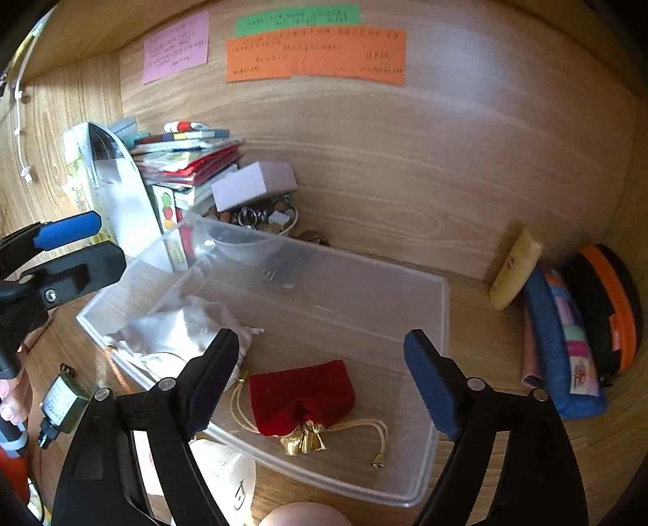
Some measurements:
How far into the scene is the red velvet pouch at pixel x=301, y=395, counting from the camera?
6.5 in from the camera.

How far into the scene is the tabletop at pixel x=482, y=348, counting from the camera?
8.3 in from the camera.

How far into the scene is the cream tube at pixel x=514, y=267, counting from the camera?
8.5 in from the camera.

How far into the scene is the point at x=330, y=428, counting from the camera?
6.1 in from the camera.

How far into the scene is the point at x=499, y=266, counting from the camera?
10.5 in from the camera.

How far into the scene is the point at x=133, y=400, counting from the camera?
2.2 in from the camera.

